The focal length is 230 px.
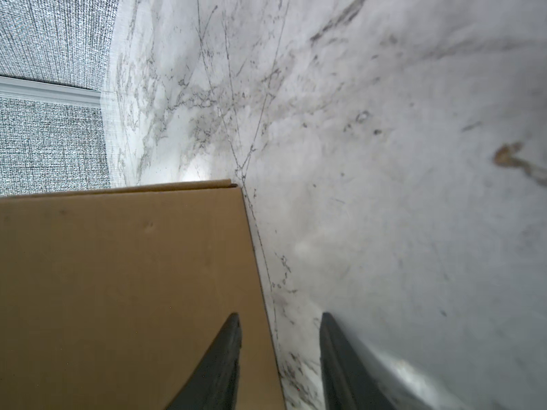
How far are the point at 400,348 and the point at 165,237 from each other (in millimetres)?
103

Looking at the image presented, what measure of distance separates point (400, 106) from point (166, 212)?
105 mm

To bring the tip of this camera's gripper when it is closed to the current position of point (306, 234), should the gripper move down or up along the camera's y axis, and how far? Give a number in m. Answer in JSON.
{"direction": "up", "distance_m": 0.036}

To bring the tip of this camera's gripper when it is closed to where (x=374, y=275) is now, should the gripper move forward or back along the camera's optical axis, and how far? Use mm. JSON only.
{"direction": "back", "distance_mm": 19}

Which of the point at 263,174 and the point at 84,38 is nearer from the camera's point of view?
the point at 263,174

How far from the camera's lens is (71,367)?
8.5 cm

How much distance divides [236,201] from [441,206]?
0.100 metres

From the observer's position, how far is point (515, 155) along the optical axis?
0.158 ft

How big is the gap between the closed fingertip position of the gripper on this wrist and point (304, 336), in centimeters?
1.8

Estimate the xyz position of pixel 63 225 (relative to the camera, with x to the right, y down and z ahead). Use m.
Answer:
(-0.080, 0.007, 0.092)

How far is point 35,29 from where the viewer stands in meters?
0.445

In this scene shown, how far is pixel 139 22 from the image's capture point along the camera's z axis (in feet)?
0.907

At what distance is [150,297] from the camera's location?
0.102m

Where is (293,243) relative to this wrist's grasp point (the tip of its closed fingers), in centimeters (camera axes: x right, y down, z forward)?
(0.5, -3.2, 1.1)

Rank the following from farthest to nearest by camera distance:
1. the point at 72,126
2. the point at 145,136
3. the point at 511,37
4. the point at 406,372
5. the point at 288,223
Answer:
the point at 72,126, the point at 145,136, the point at 288,223, the point at 406,372, the point at 511,37

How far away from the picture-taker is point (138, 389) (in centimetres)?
9.4

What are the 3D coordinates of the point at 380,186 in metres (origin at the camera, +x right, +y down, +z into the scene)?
(0.035, -0.006, 0.072)

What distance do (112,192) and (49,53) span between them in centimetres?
67.0

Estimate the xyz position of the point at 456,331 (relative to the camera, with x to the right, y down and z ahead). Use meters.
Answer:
(0.050, 0.032, 0.061)

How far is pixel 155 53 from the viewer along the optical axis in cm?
24.2

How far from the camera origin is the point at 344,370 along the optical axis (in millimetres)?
66

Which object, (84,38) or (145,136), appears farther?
(84,38)

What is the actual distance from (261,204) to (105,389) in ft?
0.298

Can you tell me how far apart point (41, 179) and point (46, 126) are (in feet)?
0.490

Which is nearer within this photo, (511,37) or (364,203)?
(511,37)

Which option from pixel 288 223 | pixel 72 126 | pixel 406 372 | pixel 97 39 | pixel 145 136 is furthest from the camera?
pixel 72 126

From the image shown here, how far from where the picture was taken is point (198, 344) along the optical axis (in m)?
0.109
